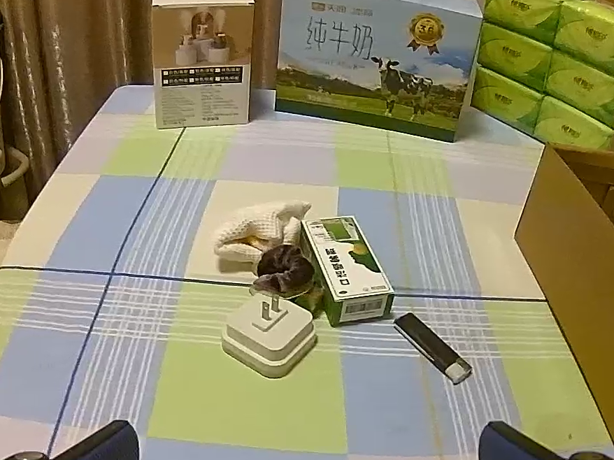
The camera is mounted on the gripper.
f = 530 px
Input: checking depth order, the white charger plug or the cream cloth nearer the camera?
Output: white charger plug
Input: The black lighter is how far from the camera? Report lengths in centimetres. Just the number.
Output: 43.7
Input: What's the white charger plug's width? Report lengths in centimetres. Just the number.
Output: 6.9
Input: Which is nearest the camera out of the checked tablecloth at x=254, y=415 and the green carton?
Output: checked tablecloth
